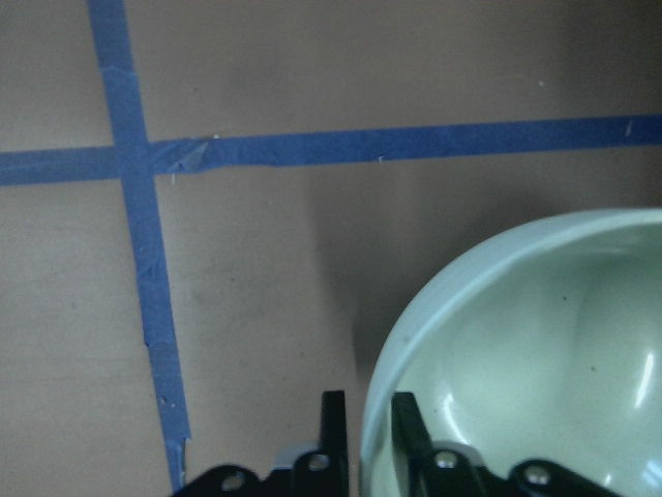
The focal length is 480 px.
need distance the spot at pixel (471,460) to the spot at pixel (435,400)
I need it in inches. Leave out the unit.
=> 2.3
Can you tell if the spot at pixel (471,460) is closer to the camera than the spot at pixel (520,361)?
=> Yes.
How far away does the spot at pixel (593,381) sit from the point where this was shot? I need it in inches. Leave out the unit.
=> 6.8
